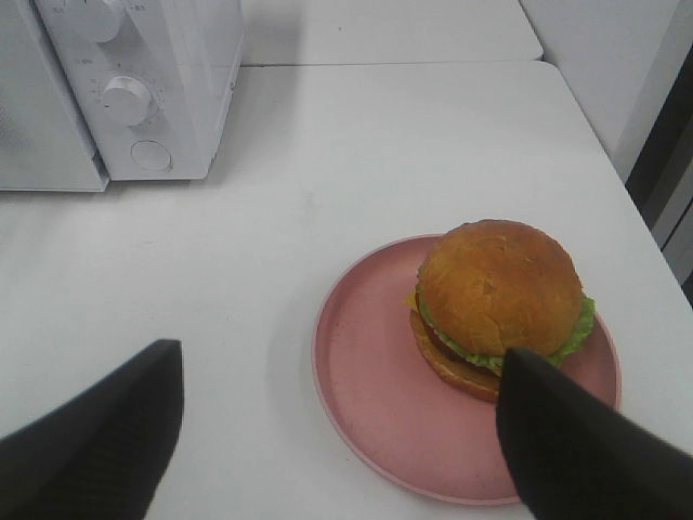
- How far must I translate sideways so my jaws align with the microwave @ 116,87? No need to be exact.
- Taken left-right from the claw, the microwave is located 7 in to the left.
- In this image, is the burger less than 20 in from the tips of the fingers?
- Yes.
- For the fingers to point straight at the dial @ 97,21, how much horizontal and vertical travel is needed? No need to be exact.
- Getting the TCP in line with the dial @ 97,21 takes 7 in to the left and 3 in up.
- Should the hand be moved left or right to match up with the pink plate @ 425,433?
- Horizontally, the pink plate is offset from the gripper to the right.
